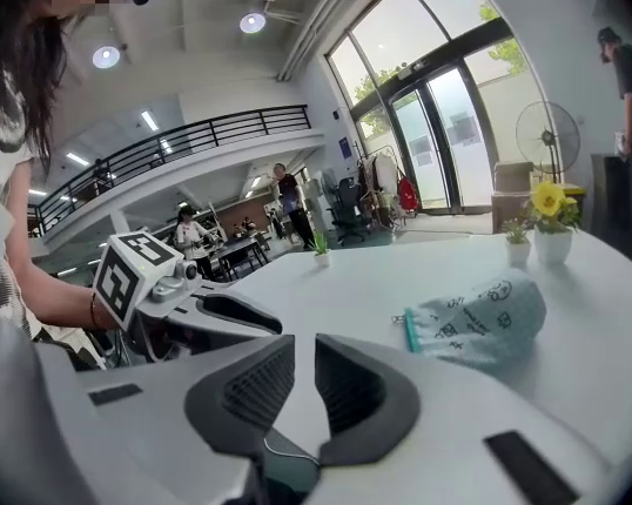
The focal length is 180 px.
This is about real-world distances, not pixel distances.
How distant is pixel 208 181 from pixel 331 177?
323.7 cm

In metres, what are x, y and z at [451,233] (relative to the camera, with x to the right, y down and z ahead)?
(1.899, -0.258, 2.157)

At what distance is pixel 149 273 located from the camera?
114 millimetres

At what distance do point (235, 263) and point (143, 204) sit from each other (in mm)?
3089

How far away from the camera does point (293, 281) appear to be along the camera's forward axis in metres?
0.58

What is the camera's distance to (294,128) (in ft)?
13.27

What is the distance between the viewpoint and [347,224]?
10.600ft

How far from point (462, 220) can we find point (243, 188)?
212.78 inches

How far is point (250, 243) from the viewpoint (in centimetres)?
230.4

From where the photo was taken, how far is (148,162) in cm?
273.2

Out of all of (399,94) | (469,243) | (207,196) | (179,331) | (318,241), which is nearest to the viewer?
(179,331)

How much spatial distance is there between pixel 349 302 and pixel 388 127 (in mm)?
3909

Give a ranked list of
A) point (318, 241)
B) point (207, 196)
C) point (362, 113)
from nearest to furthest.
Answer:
point (318, 241) → point (362, 113) → point (207, 196)

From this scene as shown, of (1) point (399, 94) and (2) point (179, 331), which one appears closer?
(2) point (179, 331)

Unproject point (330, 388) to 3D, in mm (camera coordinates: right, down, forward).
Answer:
(9, 78, 88)

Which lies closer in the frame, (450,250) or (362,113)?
(450,250)

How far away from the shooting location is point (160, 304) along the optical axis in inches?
4.82

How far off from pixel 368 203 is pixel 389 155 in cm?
105.0

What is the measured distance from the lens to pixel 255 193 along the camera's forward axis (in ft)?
17.58

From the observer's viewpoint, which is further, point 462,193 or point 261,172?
point 261,172

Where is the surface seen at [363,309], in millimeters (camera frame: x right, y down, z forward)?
(94, 112, 338)

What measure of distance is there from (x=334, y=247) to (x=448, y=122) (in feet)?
9.64

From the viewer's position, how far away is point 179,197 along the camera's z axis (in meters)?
3.94
